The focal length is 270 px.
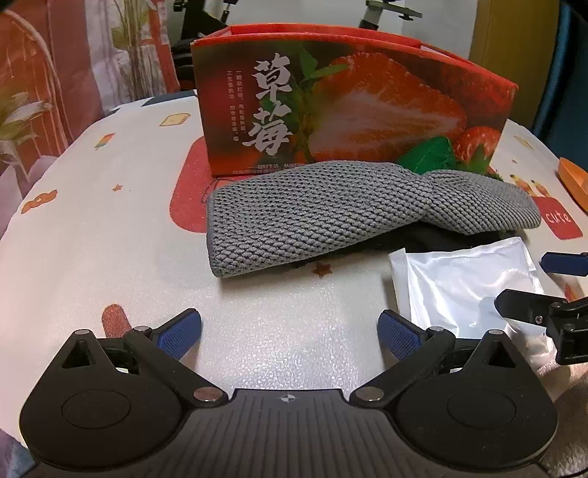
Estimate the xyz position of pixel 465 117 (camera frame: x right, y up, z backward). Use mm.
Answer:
(168, 123, -200)

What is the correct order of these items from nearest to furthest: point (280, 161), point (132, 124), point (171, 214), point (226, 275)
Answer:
point (226, 275) < point (171, 214) < point (280, 161) < point (132, 124)

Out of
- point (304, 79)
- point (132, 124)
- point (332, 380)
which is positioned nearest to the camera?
point (332, 380)

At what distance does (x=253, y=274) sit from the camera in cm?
17.7

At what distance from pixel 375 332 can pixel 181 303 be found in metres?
0.120

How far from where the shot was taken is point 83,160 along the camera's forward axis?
0.290m

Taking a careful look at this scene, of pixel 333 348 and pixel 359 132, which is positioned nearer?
pixel 333 348

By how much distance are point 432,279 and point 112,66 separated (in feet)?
2.153

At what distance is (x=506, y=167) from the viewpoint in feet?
0.965

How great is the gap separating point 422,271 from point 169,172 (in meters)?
0.246

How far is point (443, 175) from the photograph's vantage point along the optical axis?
0.565 ft

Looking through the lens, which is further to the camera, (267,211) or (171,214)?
(171,214)

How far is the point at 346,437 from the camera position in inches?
1.81

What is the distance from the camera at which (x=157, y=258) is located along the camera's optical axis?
184 millimetres

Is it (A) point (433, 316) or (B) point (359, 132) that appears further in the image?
(B) point (359, 132)

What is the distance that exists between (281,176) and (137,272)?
0.401 ft

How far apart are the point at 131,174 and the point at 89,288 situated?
0.146 meters

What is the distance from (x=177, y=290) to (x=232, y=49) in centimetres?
17.4

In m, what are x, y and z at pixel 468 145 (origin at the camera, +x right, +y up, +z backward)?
(0.185, 0.105, -0.223)

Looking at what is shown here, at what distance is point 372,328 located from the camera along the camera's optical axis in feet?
0.498

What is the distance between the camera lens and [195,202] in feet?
0.736

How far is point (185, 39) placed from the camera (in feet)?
2.247

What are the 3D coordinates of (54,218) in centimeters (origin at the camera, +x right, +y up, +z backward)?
(-25.0, 3.1, -21.2)
